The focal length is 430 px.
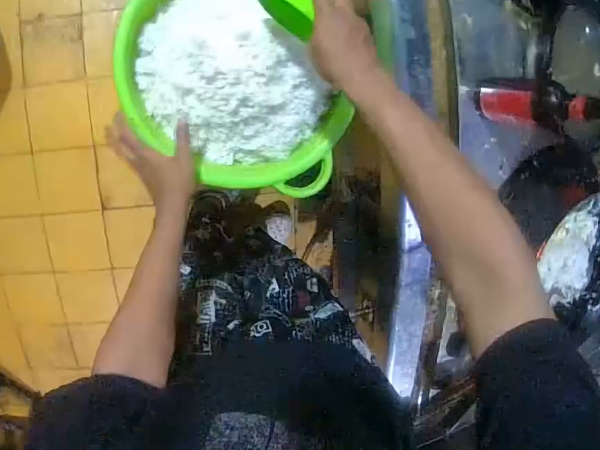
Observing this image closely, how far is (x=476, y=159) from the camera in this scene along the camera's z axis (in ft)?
2.273

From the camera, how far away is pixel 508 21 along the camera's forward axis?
2.064ft

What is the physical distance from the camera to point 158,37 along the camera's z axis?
54.6cm

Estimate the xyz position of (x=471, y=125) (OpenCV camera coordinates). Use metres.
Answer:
(0.297, -0.155, 0.670)

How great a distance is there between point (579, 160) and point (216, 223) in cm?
91.3

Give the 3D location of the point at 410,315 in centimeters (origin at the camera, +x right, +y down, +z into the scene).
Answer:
(18.7, 15.2, 68.4)

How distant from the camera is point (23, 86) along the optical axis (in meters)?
0.993

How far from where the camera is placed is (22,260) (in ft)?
3.813

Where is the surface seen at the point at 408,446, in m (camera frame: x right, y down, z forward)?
(0.127, 0.240, 0.407)

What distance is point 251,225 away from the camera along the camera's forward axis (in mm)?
1279

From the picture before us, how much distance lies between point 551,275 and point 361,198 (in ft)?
1.414

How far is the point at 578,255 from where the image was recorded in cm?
74.6

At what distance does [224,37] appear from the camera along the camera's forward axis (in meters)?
0.523

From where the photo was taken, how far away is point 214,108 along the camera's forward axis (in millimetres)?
570
